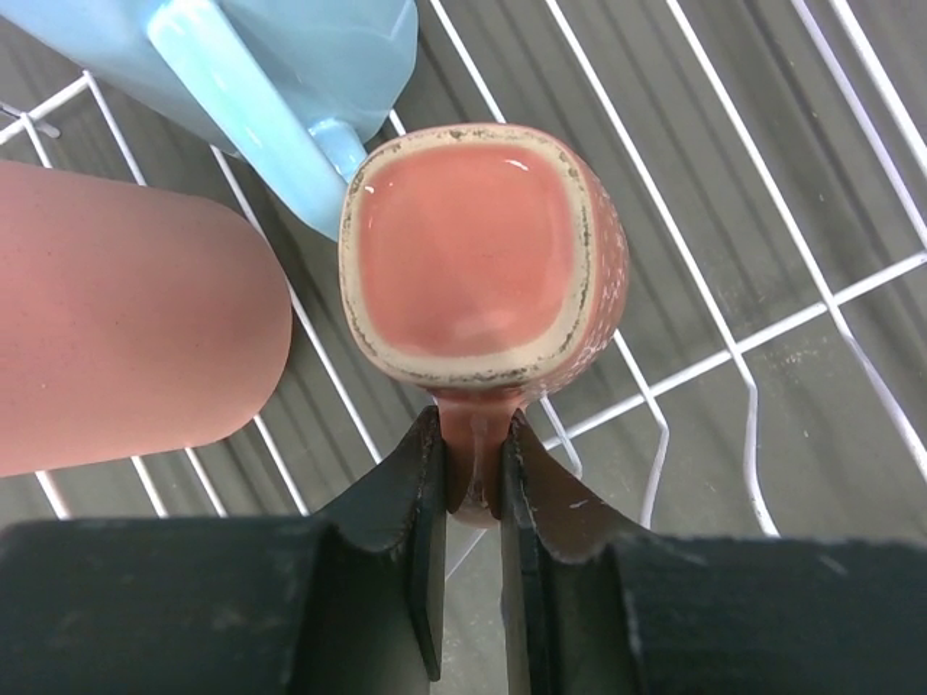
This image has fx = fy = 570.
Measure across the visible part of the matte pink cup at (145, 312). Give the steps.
True size: about 7.4 cm
Opposite edges: (145, 188), (145, 452)
Size in the image = 452 - 188 = 264 px
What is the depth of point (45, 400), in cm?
11.2
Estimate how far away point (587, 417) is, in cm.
19.5
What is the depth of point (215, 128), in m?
0.15
